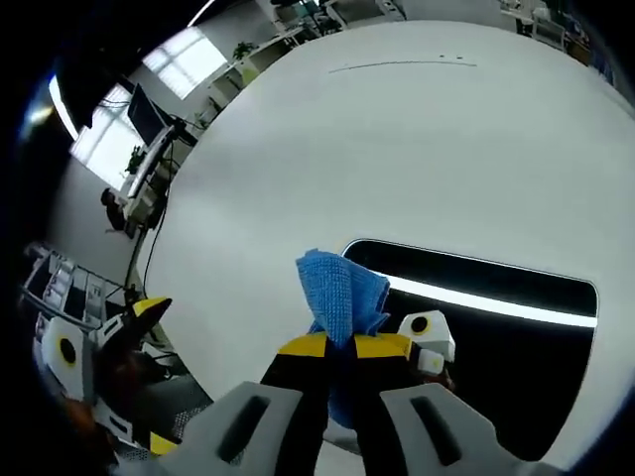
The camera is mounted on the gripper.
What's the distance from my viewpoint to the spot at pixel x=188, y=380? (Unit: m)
0.176 m.
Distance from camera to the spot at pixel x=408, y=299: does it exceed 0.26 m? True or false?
False.
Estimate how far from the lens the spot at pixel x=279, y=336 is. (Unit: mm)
160 mm.
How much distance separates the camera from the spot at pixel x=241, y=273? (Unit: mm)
205 mm.
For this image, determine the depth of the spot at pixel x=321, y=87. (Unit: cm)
31.4 cm.
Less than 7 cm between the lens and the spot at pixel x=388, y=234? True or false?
False.
